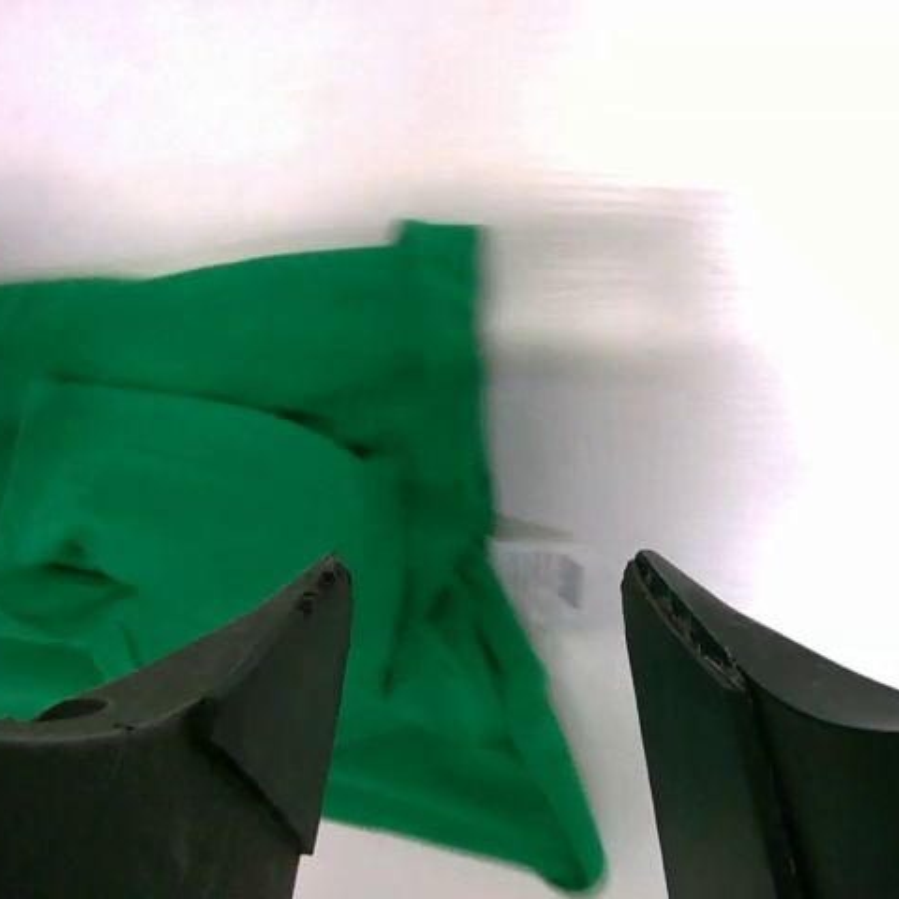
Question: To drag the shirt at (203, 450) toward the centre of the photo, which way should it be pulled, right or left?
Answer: Right.

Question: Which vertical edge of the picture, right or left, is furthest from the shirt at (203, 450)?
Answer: Right.

